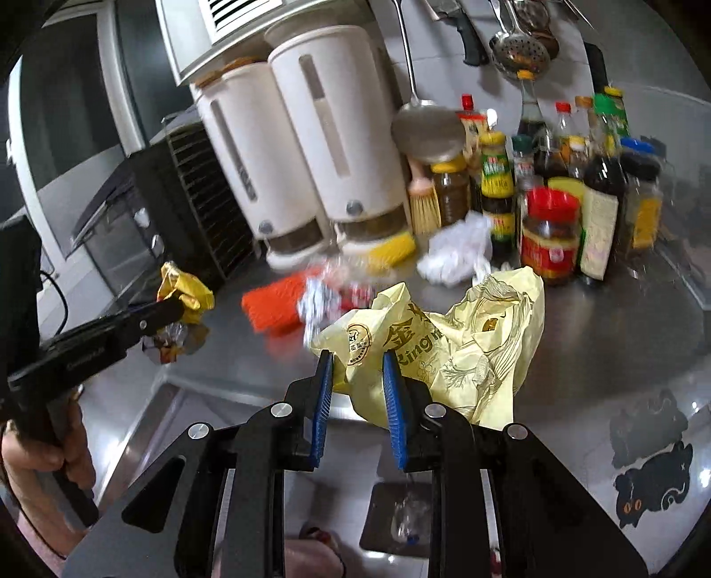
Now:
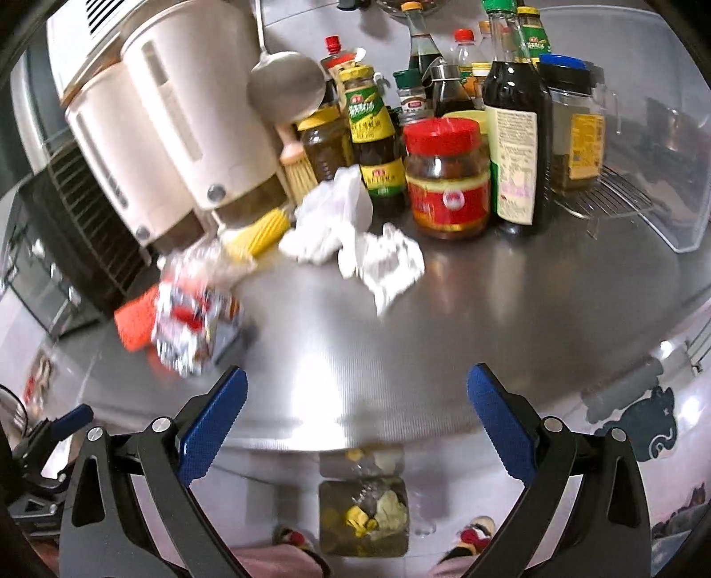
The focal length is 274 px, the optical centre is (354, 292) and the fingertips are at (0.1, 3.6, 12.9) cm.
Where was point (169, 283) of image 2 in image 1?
[320, 278]
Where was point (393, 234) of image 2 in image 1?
[514, 274]
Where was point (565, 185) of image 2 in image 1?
[628, 250]
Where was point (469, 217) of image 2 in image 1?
[563, 269]
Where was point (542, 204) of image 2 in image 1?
[611, 264]
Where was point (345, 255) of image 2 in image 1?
[477, 284]
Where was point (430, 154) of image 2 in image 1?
[545, 219]
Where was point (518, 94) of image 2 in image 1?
[608, 185]
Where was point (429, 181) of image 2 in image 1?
[541, 238]
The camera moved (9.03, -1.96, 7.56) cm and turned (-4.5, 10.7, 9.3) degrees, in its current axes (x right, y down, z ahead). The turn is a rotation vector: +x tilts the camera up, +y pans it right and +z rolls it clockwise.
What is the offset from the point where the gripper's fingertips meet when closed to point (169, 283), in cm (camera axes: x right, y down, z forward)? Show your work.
In image 1: (320, 278)
Lens distortion: too large to triangulate
Estimated depth ≈ 24.1 cm
Right of the camera ≈ -19.5 cm
Down from the camera ≈ -0.9 cm
From the fingertips = (right, down, depth) - fingertips = (-19.5, -0.9, 24.1) - (0.1, 3.6, 12.9) = (-19.6, -4.5, 11.2) cm
Between the fingers? no
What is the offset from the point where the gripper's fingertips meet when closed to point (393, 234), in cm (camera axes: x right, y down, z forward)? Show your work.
In image 1: (514, 274)
Lens distortion: too large to triangulate
Estimated depth ≈ 25.5 cm
Right of the camera = (x - centre x) · depth / focal length = (393 - 354) · 25.5 / 274 = 3.6 cm
Down from the camera = (y - centre y) · depth / focal length = (234 - 292) · 25.5 / 274 = -5.4 cm
From the fingertips = (right, down, depth) - fingertips = (3.6, -5.4, 25.5) - (0.1, 3.6, 12.9) = (3.5, -9.0, 12.6) cm
Between the fingers? no
